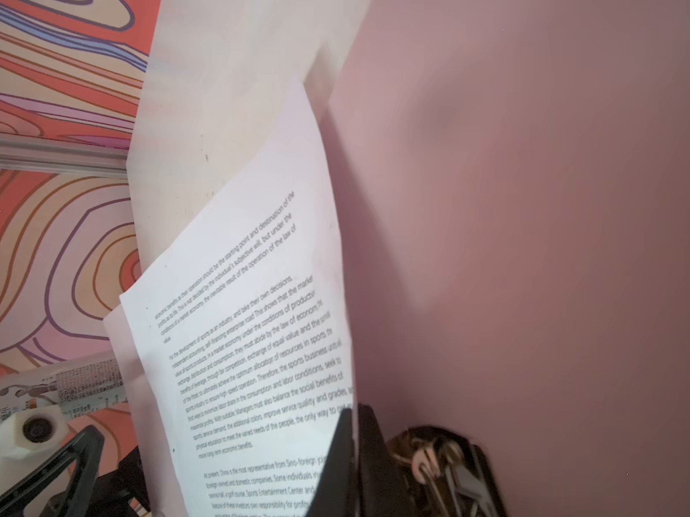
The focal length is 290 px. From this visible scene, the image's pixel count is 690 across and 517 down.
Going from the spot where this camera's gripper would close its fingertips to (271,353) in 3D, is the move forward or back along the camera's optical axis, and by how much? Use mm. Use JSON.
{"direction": "forward", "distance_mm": 44}

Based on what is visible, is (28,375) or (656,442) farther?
(28,375)

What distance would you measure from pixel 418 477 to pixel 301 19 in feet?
0.53

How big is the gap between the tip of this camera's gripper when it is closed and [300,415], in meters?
0.04

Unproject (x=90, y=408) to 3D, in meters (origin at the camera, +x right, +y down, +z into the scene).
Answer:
(-0.265, 0.147, 0.309)

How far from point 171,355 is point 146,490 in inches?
5.01

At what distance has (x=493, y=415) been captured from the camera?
75 millimetres

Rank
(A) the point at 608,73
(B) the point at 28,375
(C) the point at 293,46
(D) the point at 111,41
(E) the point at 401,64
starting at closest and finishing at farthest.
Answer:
(A) the point at 608,73 < (E) the point at 401,64 < (C) the point at 293,46 < (B) the point at 28,375 < (D) the point at 111,41

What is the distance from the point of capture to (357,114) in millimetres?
98

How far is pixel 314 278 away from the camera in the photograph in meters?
0.12

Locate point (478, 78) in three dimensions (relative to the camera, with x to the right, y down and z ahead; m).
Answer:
(0.032, -0.041, 0.069)

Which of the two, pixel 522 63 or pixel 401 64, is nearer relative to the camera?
pixel 522 63

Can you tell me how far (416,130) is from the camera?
0.272 ft

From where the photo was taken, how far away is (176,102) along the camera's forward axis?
0.25 meters

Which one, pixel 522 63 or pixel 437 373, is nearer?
pixel 522 63

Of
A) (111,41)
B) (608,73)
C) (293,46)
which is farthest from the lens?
(111,41)

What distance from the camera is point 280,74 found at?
0.13 metres

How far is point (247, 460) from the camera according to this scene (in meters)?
0.16

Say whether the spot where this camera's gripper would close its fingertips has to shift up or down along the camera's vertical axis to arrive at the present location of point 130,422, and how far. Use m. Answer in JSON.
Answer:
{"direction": "down", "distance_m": 0.185}

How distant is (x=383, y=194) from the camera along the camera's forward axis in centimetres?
9.4

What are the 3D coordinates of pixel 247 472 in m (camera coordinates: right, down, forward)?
(-0.053, 0.109, 0.159)

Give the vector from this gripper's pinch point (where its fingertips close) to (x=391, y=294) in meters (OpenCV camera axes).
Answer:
(0.014, -0.039, 0.002)

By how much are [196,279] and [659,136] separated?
7.95 inches

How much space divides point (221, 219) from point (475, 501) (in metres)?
0.16

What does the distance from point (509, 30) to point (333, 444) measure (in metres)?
0.10

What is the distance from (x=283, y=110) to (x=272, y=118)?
0.01 meters

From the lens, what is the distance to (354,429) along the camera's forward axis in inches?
3.21
